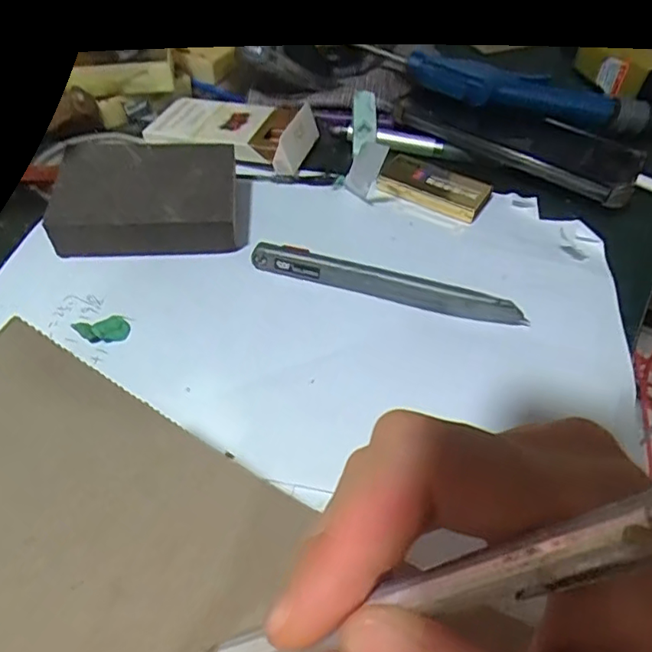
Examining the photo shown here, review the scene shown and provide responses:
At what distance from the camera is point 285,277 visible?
0.309 metres

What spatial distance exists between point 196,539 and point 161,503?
0.014 metres

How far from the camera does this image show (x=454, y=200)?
1.166 feet

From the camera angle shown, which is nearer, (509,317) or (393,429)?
(393,429)

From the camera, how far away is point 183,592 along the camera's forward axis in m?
0.146

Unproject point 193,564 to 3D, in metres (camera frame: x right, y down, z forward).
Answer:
(-0.035, 0.063, 0.151)

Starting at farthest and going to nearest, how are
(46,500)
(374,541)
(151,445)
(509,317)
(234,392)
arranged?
1. (509,317)
2. (234,392)
3. (151,445)
4. (46,500)
5. (374,541)

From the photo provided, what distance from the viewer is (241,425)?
24.6 centimetres

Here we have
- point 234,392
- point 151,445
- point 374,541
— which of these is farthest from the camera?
point 234,392

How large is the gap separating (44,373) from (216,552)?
67 mm

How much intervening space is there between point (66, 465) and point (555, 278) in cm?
27.3

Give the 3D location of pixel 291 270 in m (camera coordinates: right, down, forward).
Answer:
(-0.019, -0.030, 0.307)

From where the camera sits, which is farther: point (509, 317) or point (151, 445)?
point (509, 317)

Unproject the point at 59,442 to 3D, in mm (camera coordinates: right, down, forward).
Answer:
(-67, 29, 142)

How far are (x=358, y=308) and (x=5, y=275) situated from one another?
187 millimetres

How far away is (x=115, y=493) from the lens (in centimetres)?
14.5

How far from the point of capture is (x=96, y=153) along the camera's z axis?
1.071ft

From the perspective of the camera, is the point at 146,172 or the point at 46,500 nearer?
the point at 46,500

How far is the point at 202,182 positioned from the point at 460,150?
181 mm

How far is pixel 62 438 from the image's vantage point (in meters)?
0.143

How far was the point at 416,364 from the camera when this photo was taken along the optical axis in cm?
27.7

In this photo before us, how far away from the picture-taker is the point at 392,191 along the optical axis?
371 mm

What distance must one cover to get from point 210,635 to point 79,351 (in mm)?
169
